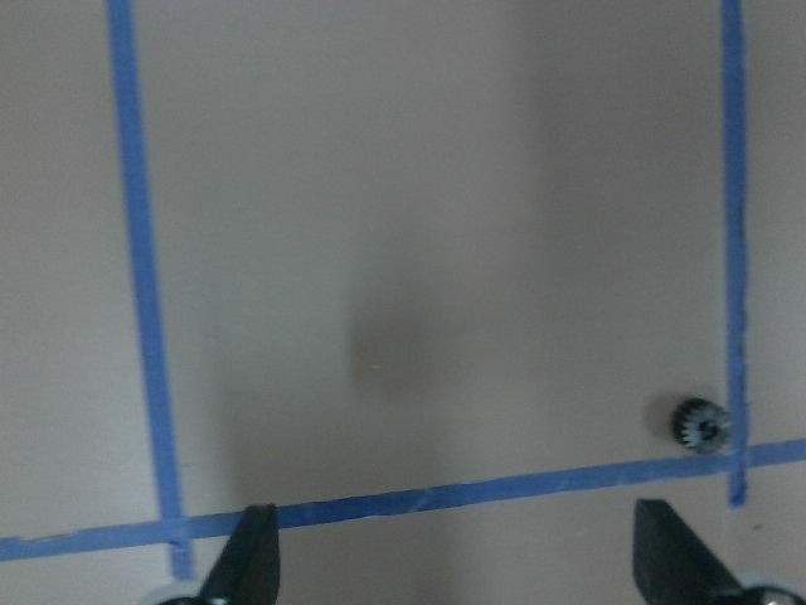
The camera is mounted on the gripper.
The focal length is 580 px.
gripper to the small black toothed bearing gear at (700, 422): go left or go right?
right

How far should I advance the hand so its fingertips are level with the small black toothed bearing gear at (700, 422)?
0.085 m

